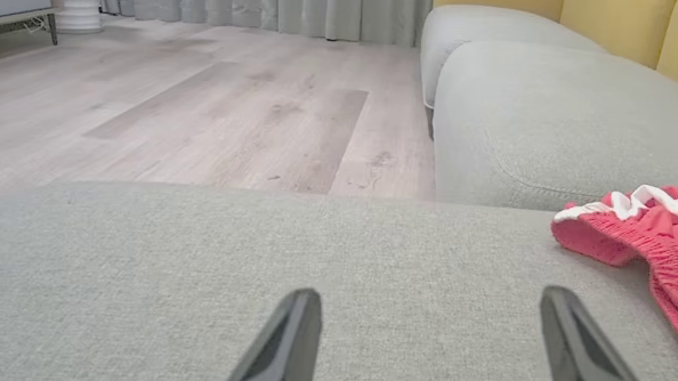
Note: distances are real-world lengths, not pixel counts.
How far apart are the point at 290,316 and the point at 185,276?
0.775 ft

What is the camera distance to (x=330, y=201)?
0.442 metres

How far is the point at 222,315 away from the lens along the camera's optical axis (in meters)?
0.282

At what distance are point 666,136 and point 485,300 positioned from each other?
0.556 meters

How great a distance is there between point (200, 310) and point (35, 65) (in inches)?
95.71

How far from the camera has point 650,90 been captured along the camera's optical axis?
3.210 feet

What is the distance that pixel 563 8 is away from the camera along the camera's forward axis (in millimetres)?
2545

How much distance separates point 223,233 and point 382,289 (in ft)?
0.408

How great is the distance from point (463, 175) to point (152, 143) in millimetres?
1106

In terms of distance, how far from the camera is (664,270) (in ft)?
0.901

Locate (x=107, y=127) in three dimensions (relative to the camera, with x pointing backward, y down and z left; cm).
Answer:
(-175.4, -17.5, 65.6)

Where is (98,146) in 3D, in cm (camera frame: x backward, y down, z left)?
(-160.5, -10.9, 62.6)

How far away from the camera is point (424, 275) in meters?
0.318

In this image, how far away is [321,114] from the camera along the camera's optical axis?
2.019m

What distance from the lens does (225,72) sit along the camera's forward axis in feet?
8.277

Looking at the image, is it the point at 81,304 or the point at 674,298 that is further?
the point at 81,304

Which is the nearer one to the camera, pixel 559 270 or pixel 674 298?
pixel 674 298

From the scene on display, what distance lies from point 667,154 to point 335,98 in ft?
5.414

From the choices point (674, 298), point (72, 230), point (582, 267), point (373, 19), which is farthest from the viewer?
point (373, 19)

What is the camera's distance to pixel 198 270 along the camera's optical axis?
1.068ft

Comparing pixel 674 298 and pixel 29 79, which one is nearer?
pixel 674 298

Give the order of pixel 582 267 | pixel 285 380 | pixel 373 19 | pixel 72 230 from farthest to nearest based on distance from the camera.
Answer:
1. pixel 373 19
2. pixel 72 230
3. pixel 582 267
4. pixel 285 380

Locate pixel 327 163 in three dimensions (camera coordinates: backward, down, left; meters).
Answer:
(-1.568, -0.070, 0.028)
